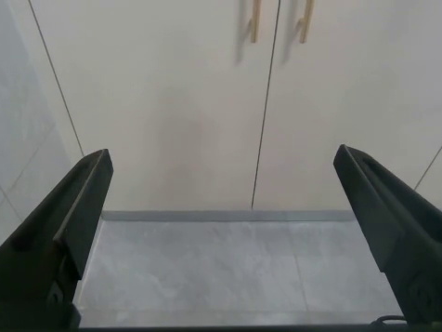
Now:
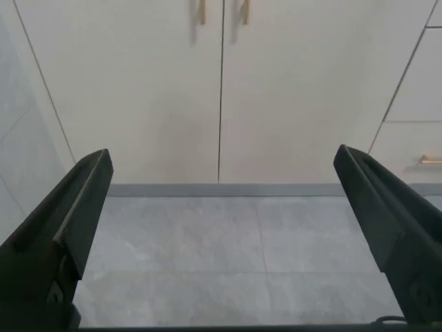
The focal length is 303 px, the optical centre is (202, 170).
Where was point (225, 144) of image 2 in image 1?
[263, 170]
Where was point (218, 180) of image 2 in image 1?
[252, 205]
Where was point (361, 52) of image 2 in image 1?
[431, 71]
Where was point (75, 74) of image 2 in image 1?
[100, 96]
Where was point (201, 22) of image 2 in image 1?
[253, 40]
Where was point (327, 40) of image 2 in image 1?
[393, 58]
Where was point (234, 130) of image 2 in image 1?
[275, 155]
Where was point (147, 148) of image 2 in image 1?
[176, 174]
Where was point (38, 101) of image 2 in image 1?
[57, 125]
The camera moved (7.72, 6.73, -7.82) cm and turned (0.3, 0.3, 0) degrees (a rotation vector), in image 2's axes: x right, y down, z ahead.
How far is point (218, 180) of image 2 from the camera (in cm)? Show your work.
In image 1: (252, 205)
Lens distortion: small
Corrected for the turn = (252, 205) rotated by (-0.3, -0.3, 0) degrees = (250, 207)
Parallax in x = 250 - 218 = 32 px
Pixels from centre = 250 - 202 = 48 px
Depth = (focal length × move right - pixels from centre × move ahead) / parallax = (303 × 7.72 - 48 × (-7.82)) / 32 = (2339.16 - (-375.36)) / 32 = 2714.52 / 32 = 84.8 cm
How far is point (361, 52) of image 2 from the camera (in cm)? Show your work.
In image 1: (431, 71)
Lens distortion: too large to triangulate
Depth ≈ 59.8 cm
